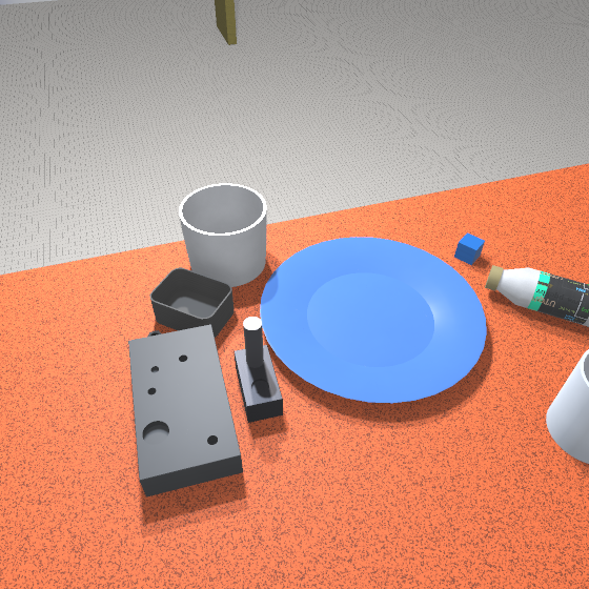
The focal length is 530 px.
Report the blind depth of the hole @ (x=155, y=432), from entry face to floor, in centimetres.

0.8

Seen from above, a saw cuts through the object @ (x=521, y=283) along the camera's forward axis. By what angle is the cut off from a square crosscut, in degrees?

25

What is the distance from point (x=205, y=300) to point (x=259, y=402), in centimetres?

18.6

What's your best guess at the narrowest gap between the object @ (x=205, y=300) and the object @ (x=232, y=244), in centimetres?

1.8

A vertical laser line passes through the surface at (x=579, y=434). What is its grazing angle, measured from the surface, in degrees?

0

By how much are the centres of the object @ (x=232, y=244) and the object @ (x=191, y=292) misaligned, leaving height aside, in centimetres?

10.3

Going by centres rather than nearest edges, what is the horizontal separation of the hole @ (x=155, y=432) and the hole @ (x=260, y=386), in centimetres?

11.0

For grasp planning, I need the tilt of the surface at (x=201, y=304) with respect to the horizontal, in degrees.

0

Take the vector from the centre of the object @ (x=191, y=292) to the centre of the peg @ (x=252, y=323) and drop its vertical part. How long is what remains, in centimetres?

12.3

